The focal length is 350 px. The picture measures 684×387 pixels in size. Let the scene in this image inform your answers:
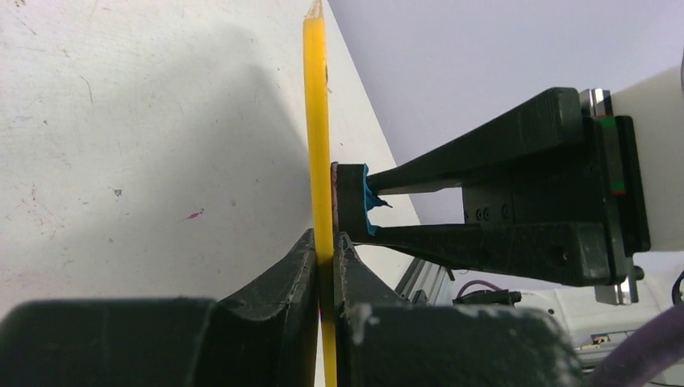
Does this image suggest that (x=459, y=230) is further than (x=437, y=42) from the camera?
No

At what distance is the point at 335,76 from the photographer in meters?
0.598

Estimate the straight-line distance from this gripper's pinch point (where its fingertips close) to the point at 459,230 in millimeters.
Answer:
61

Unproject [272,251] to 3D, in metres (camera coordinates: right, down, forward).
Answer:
(-0.061, 0.049, 0.315)

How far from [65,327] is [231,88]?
34.5cm

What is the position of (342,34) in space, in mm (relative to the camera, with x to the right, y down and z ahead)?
(5, -350, 743)

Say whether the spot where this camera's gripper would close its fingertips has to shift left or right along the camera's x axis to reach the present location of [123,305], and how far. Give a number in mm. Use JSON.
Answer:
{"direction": "left", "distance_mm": 16}

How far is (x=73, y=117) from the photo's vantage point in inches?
8.12

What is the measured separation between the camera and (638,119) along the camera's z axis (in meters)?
0.124

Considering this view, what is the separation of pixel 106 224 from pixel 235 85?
0.656ft

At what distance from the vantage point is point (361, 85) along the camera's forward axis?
705mm

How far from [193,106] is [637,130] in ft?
0.956

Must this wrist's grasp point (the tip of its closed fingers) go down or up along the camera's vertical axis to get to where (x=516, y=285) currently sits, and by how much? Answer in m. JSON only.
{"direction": "down", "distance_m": 0.164}

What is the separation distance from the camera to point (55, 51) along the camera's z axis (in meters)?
0.210

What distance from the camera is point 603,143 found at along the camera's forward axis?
0.124 m

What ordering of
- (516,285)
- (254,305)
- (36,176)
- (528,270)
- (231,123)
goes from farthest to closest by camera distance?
(516,285) > (231,123) > (36,176) > (528,270) > (254,305)

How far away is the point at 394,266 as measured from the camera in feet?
1.779

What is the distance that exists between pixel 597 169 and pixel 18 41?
0.963 feet

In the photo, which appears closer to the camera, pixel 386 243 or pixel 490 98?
pixel 386 243

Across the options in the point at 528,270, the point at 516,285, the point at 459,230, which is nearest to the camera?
the point at 528,270

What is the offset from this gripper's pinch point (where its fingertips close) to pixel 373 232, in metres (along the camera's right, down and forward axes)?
(0.022, 0.001, 0.026)

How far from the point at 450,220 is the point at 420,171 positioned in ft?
1.990

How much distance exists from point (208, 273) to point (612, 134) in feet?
0.797

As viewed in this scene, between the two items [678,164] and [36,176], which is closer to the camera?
[678,164]

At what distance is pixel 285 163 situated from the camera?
0.380 metres

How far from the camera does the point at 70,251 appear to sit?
7.17 inches

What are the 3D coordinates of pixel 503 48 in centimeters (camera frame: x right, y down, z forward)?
(29.9, -27.3, 63.3)
